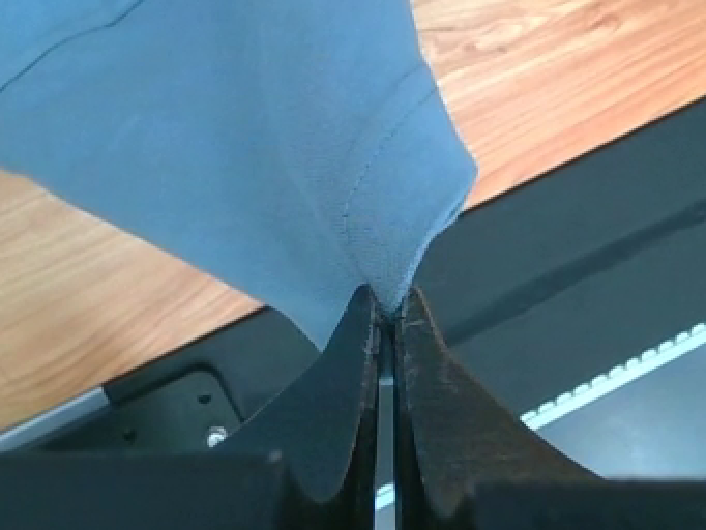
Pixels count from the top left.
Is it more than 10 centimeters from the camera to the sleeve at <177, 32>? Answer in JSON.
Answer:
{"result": true}
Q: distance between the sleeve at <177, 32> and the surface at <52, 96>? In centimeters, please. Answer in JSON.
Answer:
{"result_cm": 5.6}
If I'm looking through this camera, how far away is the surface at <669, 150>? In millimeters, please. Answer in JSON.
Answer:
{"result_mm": 415}
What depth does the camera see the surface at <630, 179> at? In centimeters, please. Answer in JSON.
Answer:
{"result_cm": 41.6}
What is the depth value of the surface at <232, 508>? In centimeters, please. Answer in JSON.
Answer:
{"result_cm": 3.3}
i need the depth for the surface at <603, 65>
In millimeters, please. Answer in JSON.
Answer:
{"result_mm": 399}
